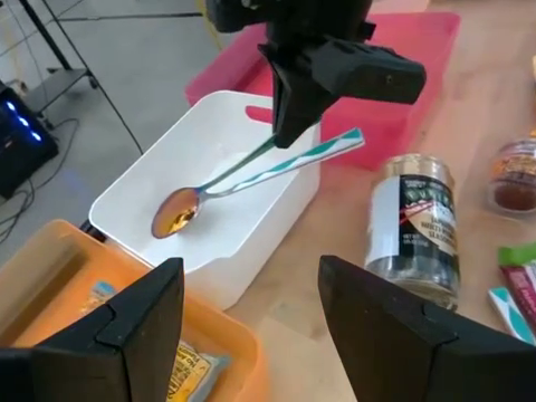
1. Tapping the jar on its left edge sends it which way, away from the centre or toward the centre of the image?
Away from the centre
2. Scanning the photo from its left edge to its right, does the centre come before or after the jar?
Before
